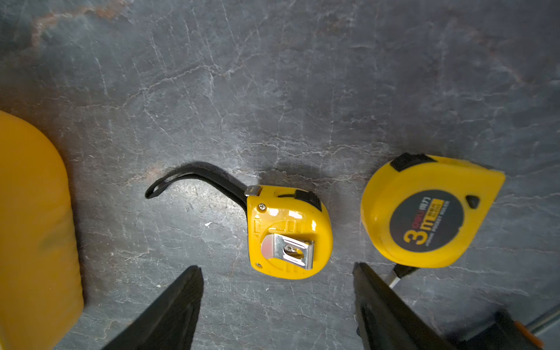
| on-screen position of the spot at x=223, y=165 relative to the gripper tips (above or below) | above |
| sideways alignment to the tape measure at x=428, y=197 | right by 7.5 centimetres |
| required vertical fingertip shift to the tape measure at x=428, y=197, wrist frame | up by 3.3 centimetres |
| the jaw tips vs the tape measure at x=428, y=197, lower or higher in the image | lower |
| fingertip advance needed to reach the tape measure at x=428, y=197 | 2.0 centimetres |
